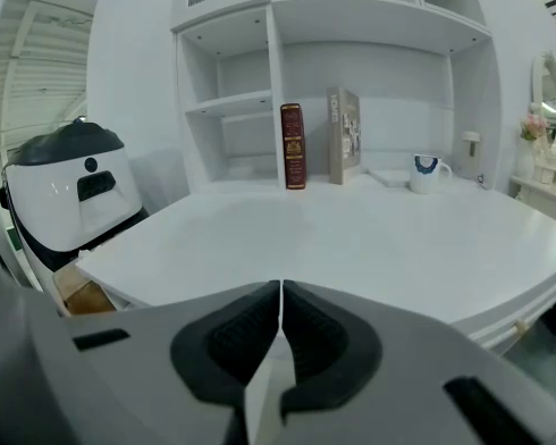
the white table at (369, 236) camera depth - 24 centimetres.
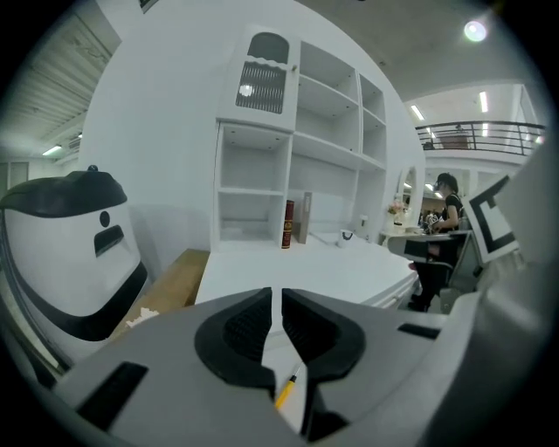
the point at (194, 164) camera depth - 61 centimetres.
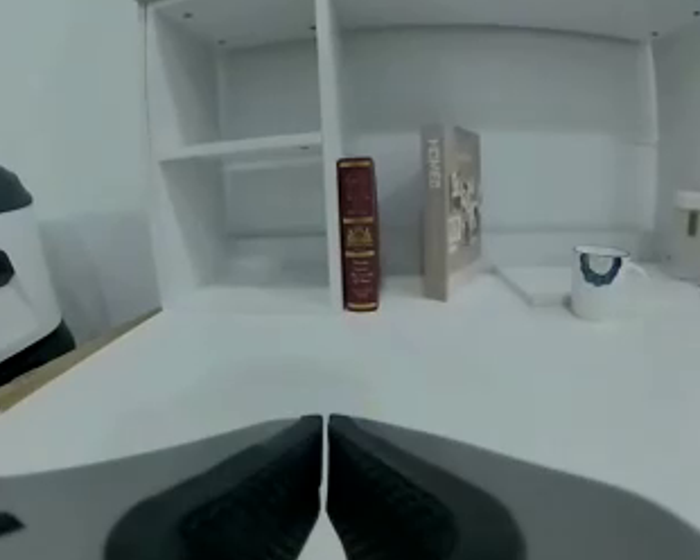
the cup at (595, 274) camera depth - 41 centimetres.
